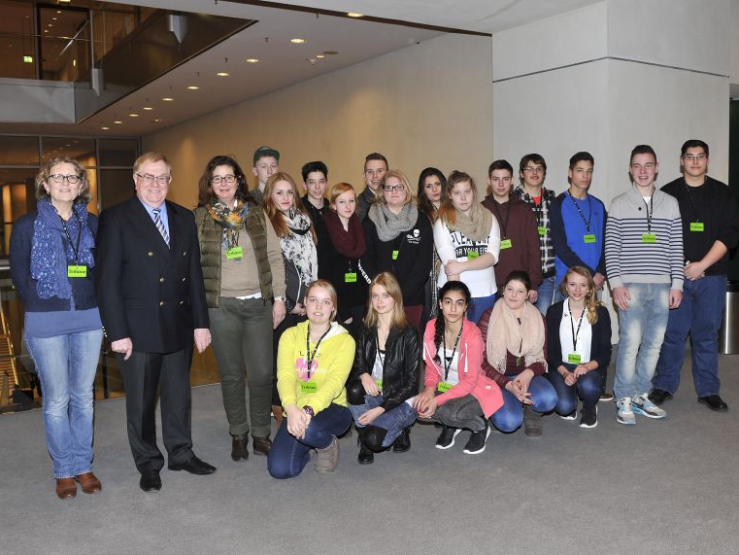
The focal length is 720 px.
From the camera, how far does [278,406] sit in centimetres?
459

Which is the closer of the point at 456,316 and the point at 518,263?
the point at 456,316

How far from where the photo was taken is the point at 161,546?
295 centimetres

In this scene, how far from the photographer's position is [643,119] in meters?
6.22

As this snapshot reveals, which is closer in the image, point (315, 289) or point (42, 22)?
point (315, 289)

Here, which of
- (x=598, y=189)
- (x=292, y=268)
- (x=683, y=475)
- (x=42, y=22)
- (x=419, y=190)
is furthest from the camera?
(x=42, y=22)

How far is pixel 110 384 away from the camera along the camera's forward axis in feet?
23.0

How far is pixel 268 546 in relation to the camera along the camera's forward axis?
2.93 meters

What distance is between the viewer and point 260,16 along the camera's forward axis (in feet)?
23.1

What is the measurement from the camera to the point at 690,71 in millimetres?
6584

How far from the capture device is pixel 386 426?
3.88 m

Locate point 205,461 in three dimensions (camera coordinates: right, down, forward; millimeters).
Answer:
(-917, 1025, 4028)

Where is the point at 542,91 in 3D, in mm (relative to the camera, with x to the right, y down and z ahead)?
(1541, -1654, 6425)

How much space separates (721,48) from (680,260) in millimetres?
3212

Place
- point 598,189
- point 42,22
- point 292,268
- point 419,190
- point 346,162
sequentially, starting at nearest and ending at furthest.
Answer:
point 292,268
point 419,190
point 598,189
point 346,162
point 42,22

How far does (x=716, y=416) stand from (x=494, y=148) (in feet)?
10.9

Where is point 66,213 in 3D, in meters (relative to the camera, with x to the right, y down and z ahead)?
(-1.46, -0.31, 3.47)

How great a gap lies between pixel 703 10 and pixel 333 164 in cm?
519

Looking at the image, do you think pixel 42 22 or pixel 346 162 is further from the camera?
pixel 42 22

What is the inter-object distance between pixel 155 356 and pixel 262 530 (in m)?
1.06

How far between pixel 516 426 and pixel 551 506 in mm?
932

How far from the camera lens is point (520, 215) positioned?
502 cm

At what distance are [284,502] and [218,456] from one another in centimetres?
83
